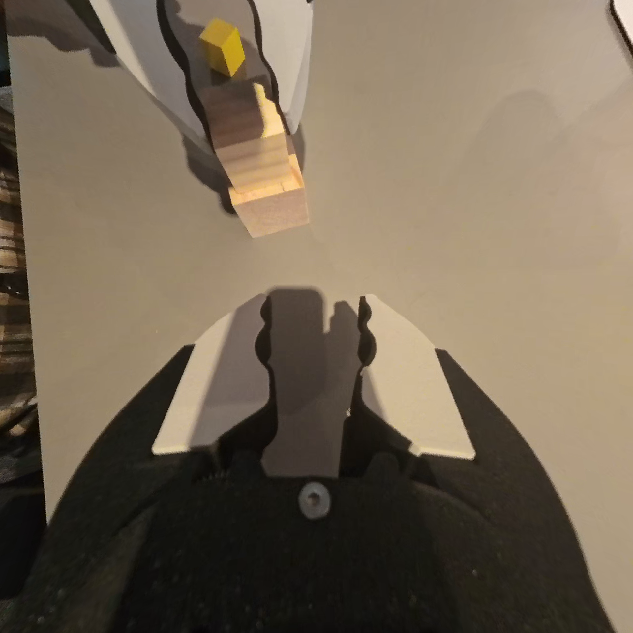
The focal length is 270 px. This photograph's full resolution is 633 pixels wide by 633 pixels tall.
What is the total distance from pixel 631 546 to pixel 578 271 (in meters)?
0.195

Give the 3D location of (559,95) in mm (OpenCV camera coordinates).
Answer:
(217, -197, 237)

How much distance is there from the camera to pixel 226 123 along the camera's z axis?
0.143m

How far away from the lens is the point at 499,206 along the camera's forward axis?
8.78 inches

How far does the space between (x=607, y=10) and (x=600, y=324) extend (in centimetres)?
29.9

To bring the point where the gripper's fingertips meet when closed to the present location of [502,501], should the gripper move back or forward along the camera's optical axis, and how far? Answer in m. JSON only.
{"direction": "back", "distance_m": 0.091}

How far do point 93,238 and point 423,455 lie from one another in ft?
0.971

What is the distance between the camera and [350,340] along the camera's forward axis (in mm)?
211

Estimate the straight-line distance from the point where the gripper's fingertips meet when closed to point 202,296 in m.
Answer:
0.123

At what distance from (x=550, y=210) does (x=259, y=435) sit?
285mm

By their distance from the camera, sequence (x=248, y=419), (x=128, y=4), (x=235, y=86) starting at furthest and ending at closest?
(x=235, y=86), (x=128, y=4), (x=248, y=419)

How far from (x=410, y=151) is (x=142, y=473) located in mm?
279

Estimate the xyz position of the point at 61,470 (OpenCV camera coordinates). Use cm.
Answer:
(-19.5, 11.8, 20.3)

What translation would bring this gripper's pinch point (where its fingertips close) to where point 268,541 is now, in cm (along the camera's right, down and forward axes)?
(-0.8, 4.7, -10.0)

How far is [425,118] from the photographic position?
0.782ft

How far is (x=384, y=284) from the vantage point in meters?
0.217

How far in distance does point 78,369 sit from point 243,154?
0.212 meters

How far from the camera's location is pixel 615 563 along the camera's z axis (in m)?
0.180

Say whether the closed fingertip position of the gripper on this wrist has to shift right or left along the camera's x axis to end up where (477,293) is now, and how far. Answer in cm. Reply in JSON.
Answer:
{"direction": "right", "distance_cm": 12.9}

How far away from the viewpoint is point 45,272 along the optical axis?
0.751ft

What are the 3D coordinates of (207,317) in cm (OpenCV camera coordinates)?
(-8.9, 0.1, 21.8)

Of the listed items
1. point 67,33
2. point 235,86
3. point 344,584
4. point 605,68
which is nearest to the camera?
point 344,584

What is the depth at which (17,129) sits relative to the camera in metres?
0.252

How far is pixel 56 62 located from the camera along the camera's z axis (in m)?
0.263

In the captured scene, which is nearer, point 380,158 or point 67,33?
point 380,158

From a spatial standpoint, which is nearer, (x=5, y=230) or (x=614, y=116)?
(x=614, y=116)
